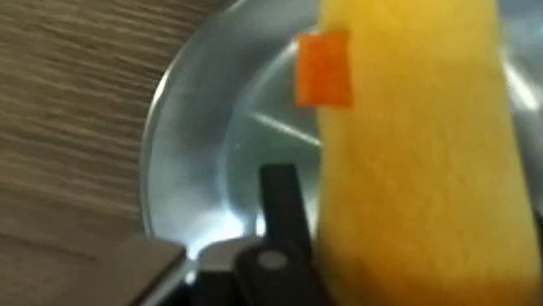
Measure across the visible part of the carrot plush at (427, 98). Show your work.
True size ≈ 2.9 cm
Edge pixels: (318, 114), (505, 87)
Size in the image = sqrt((505 - 318)^2 + (114 - 87)^2) = 189 px
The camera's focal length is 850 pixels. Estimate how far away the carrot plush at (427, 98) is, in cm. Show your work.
Distance = focal length * true size / size in the image = 850 * 2.9 / 189 = 13.0 cm
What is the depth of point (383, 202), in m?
0.123
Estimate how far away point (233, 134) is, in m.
0.253
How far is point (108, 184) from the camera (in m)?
0.272
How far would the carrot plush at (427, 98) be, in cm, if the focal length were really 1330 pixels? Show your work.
Distance = focal length * true size / size in the image = 1330 * 2.9 / 189 = 20.4 cm
